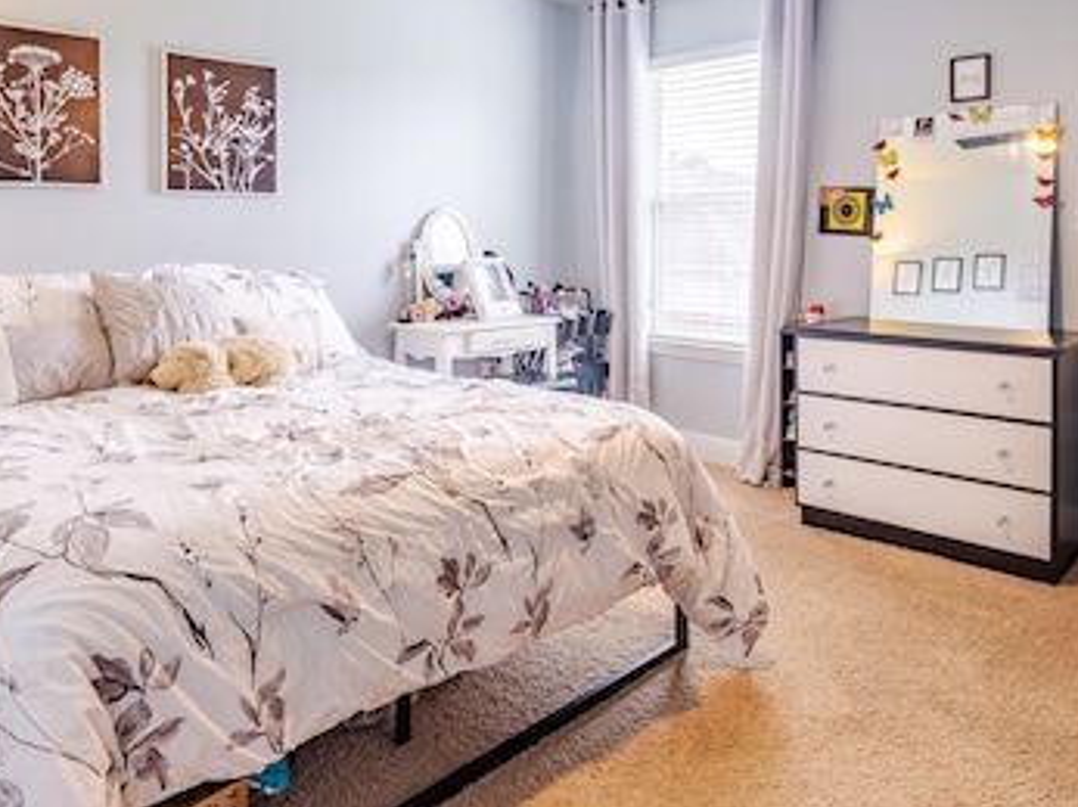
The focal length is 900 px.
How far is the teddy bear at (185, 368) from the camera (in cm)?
271.3
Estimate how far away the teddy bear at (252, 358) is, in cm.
282.2
